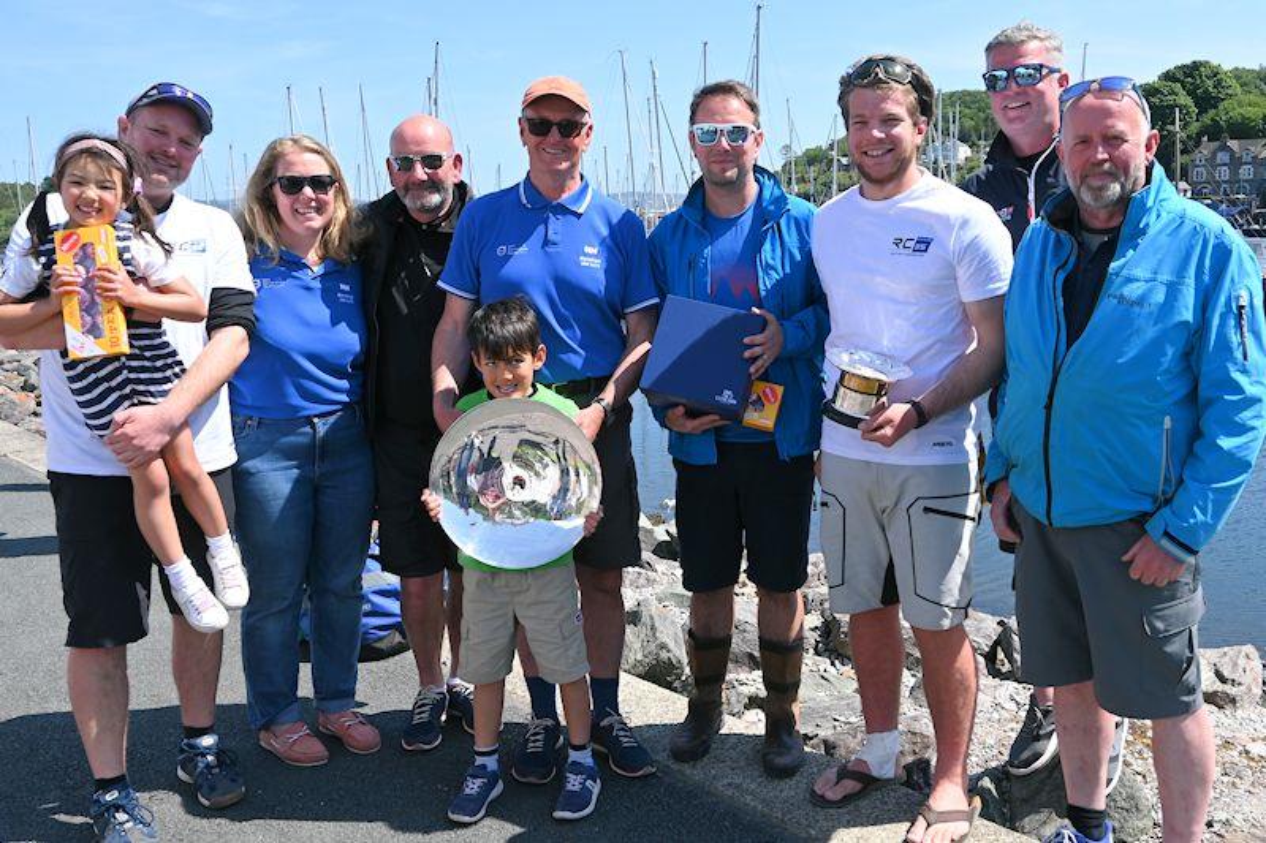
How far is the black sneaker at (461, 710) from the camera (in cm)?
477.7
